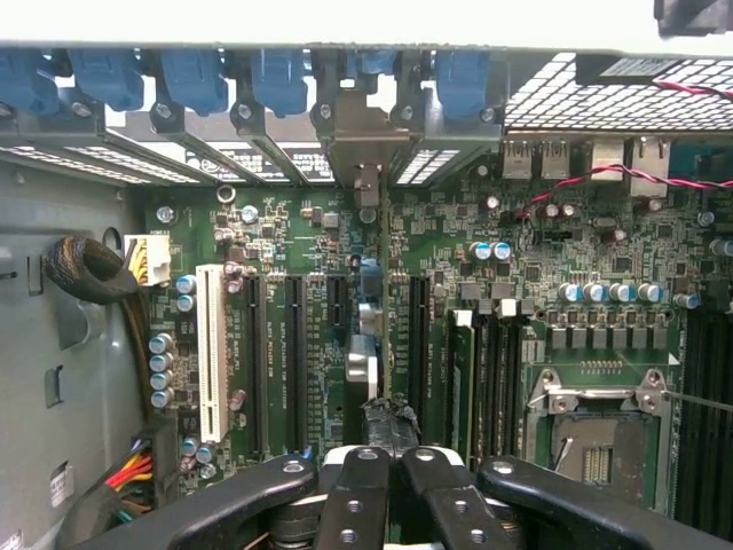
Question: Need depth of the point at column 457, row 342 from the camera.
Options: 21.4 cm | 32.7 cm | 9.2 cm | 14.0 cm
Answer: 21.4 cm

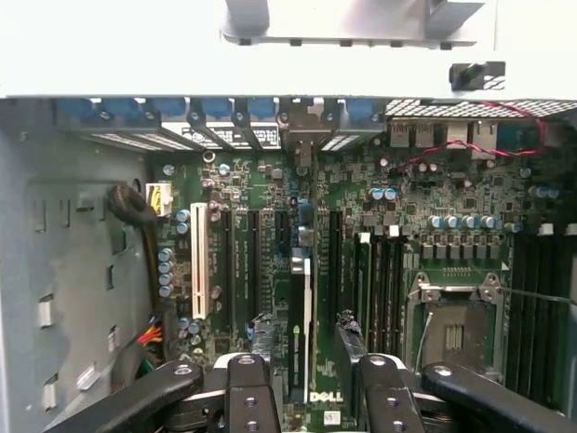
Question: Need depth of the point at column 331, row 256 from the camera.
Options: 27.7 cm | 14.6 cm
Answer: 27.7 cm

